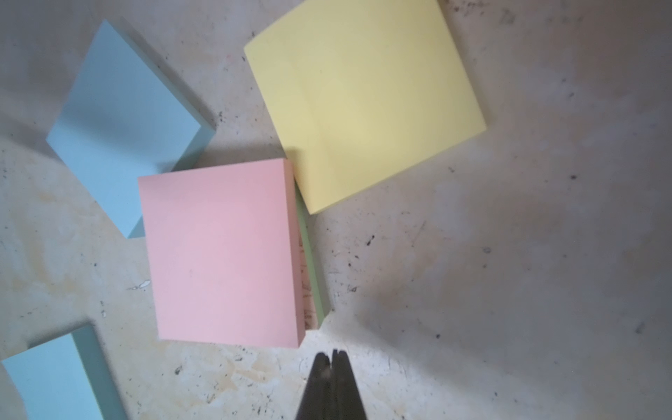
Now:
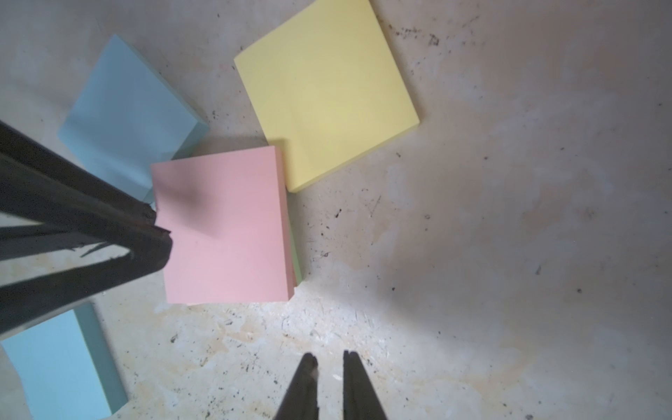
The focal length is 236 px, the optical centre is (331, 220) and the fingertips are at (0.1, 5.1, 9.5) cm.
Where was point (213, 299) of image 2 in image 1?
[210, 339]
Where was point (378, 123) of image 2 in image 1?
[428, 131]
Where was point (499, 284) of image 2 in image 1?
[582, 342]
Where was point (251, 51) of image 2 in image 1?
[264, 38]
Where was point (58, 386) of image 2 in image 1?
[59, 411]
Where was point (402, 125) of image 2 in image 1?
[462, 134]
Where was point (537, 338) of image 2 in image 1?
[633, 416]
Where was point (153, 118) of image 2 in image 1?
[150, 121]
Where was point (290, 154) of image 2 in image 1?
[306, 169]
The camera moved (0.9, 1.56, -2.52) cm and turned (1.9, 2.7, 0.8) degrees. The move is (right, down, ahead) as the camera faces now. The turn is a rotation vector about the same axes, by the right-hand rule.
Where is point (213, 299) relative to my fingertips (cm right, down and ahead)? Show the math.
Same point in image 1: (210, 339)
Lens distortion: small
Corrected for the turn = (210, 339) rotated by (-1.9, -2.7, -0.8) degrees = (195, 354)
Parallax in y = 354 - 299 = 55 px
Pixels from centre = 354 - 220 = 134 px
Depth = (focal length · move down - pixels from centre · move ahead) / parallax = (236 · 1.56 - 134 · (-2.52)) / 55 = (368.16 - (-337.68)) / 55 = 705.84 / 55 = 12.8 cm
Right of the camera ≈ -6.4 cm
Down from the camera ≈ 4.0 cm
From the fingertips = (right, down, depth) - fingertips = (-6.4, 4.0, 12.8) - (0.1, 5.1, 9.5) = (-6.5, -1.1, 3.3) cm
Would the fingertips close on that exact spot? no
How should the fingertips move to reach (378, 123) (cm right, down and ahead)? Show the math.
Same point in image 1: (428, 131)
Lens distortion: small
Corrected for the turn = (428, 131) rotated by (-1.9, -2.7, -0.8) degrees = (413, 140)
Parallax in x = 413 - 378 = 35 px
Pixels from centre = 413 - 331 = 82 px
Depth = (focal length · move right - pixels from centre · move ahead) / parallax = (236 · 0.9 - 82 · (-2.52)) / 35 = (212.4 - (-206.64)) / 35 = 419.04 / 35 = 12.0 cm
Right of the camera ≈ 2.4 cm
Down from the camera ≈ -4.6 cm
From the fingertips = (right, down, depth) - fingertips = (2.4, -4.6, 12.0) - (0.1, 5.1, 9.5) = (2.3, -9.7, 2.5) cm
Would the fingertips close on that exact spot? no
